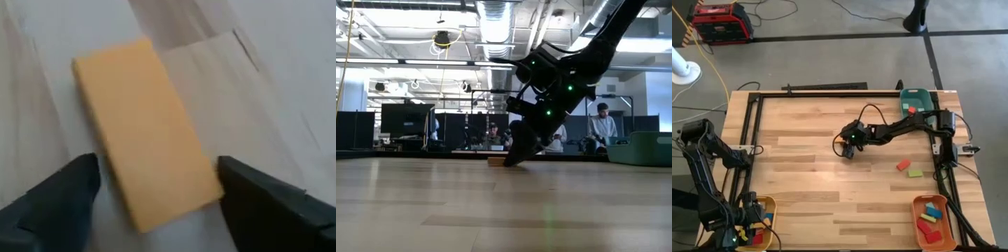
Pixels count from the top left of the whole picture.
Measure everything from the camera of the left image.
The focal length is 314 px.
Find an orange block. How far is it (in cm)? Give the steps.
Pixel: (144, 133)
Edges: (113, 46), (181, 214)
Size in pixels = √((181 − 113)² + (214 − 46)²) = 181 px
True size ≈ 5.5 cm
Distance from the camera = focal length × true size ÷ size in pixels = 314 × 5.5 ÷ 181 = 9.5 cm
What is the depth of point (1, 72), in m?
0.11
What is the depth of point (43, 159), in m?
0.10
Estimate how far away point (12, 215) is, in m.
0.07
